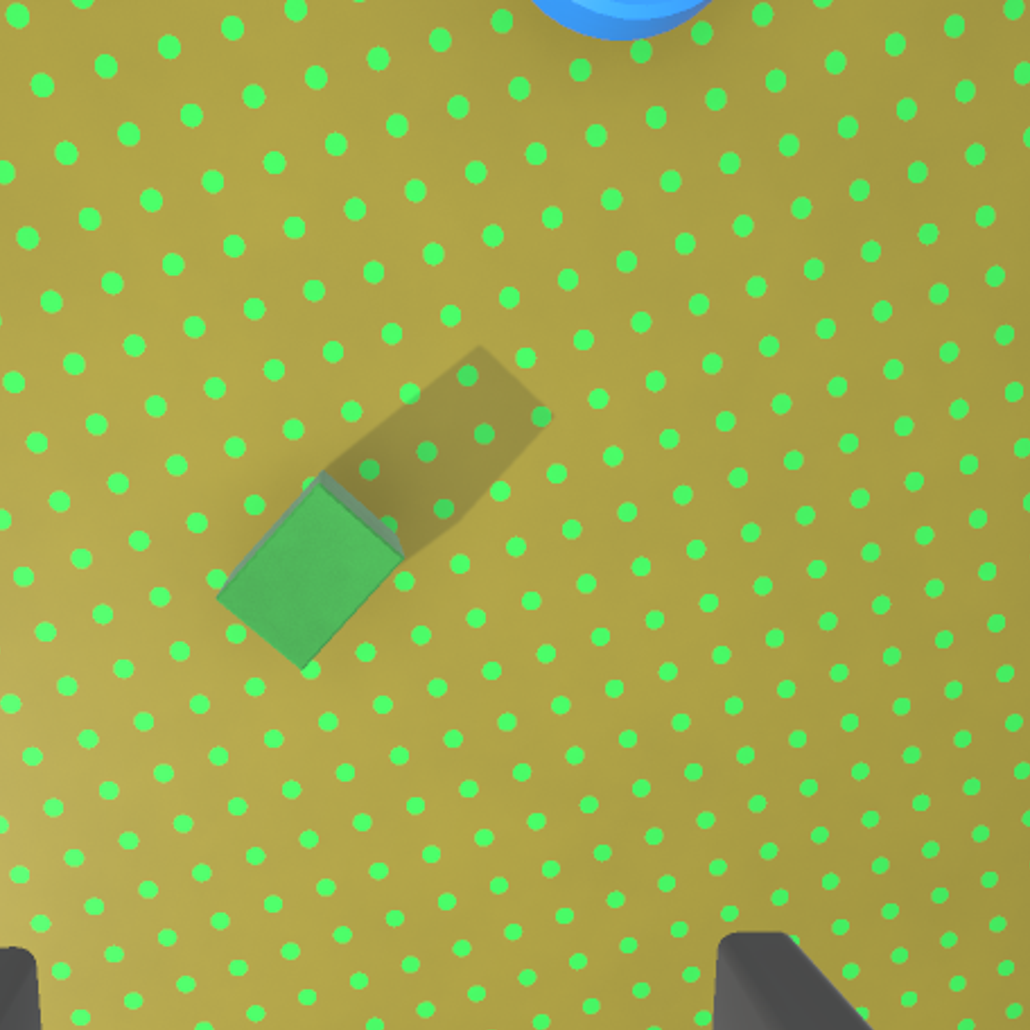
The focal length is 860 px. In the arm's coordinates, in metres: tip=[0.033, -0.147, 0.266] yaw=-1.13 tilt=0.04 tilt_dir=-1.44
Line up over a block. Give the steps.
Block: at (312, 570)
Where the gripper would land: (357, 591)
Offset right in the image ≈ -0.015 m
Offset up in the image ≈ 0.018 m
Image right, in the arm's axes = (cos(yaw), sin(yaw)) = (cos(-1.13), sin(-1.13)) = (0.427, -0.904)
Image up, in the arm's axes = (-sin(yaw), cos(yaw)) = (0.904, 0.427)
Move = offset right × image right + offset up × image up = -0.015 × (0.427, -0.904) + 0.018 × (0.904, 0.427) = (0.010, 0.021) m
Target = tip + move = (0.033, -0.147) + (0.010, 0.021) = (0.043, -0.126) m
Length of the move = √(0.010² + 0.021²) = 0.023 m
Lined up before the move (within 0.02 m)? 0.023 ≥ 0.02, so no
